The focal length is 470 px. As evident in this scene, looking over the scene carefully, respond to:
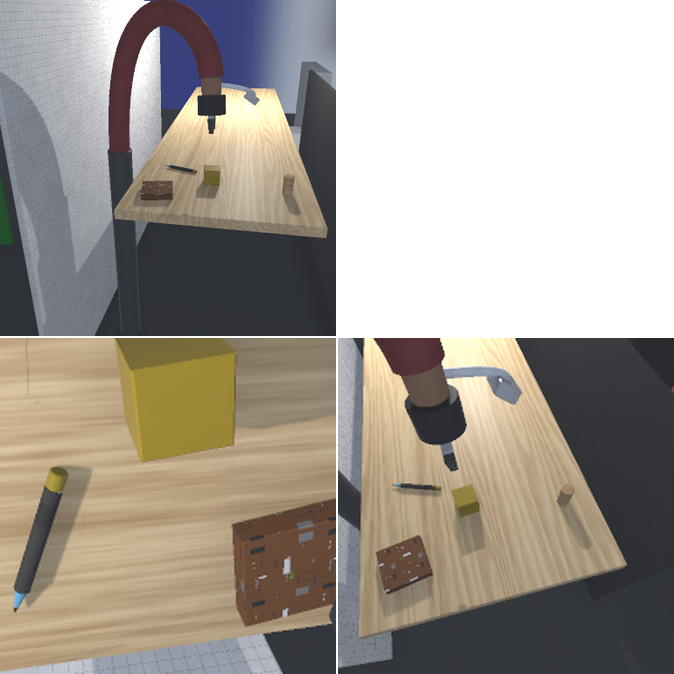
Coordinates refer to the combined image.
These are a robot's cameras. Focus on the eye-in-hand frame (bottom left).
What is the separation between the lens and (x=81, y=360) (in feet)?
0.786

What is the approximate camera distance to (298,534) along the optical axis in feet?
1.074

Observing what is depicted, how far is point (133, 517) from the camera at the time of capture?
0.312 metres

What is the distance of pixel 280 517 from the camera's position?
334 mm

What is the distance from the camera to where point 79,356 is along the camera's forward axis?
0.782ft
